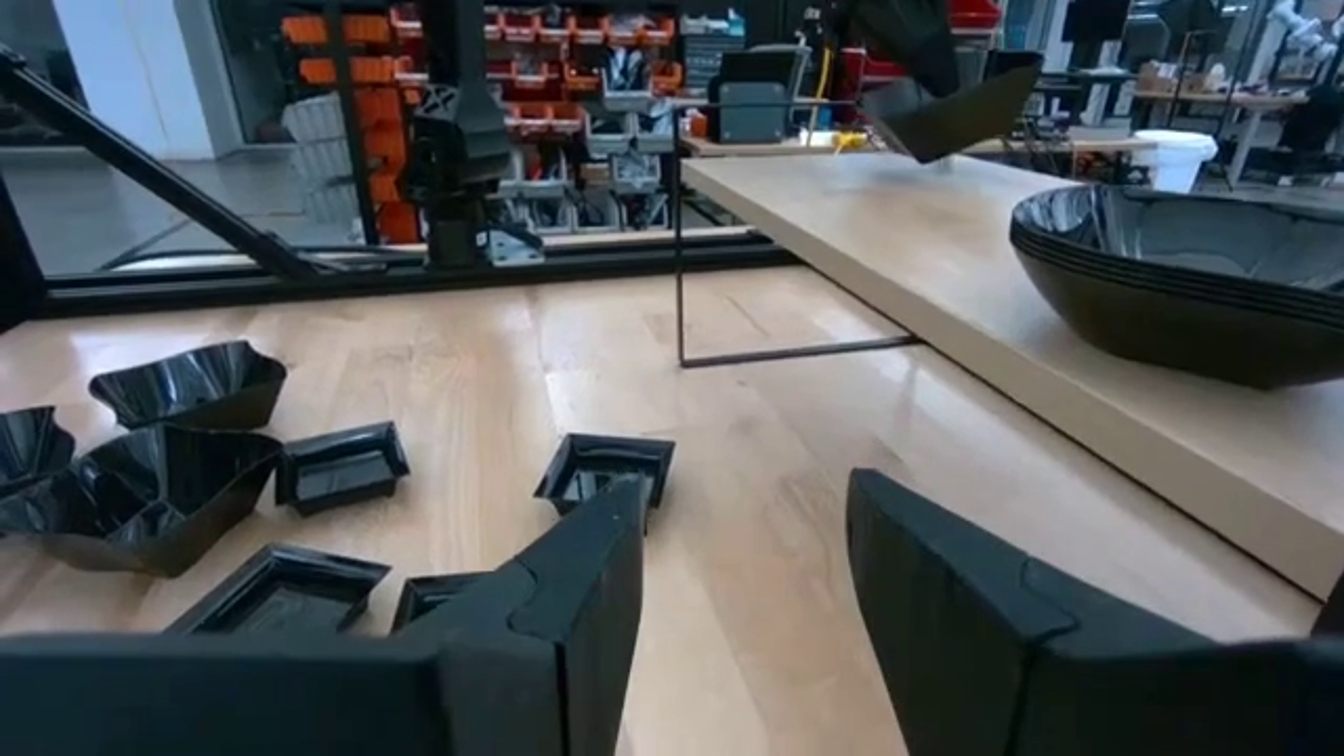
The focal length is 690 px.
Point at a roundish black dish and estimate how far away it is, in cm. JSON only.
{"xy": [213, 387], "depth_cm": 44.5}
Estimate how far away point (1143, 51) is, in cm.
392.8
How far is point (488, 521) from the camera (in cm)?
36.2
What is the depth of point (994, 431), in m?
0.457
